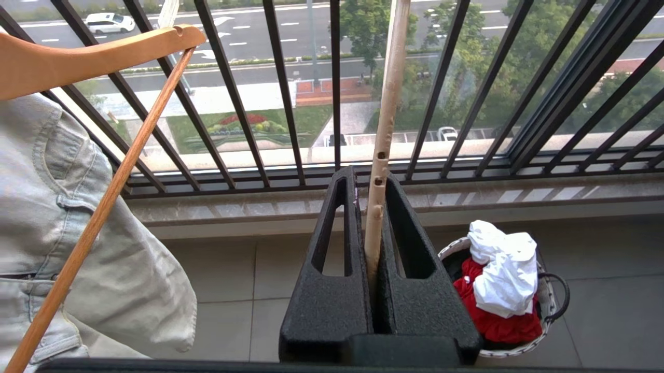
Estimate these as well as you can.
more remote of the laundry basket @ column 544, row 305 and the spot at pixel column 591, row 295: the spot at pixel column 591, row 295
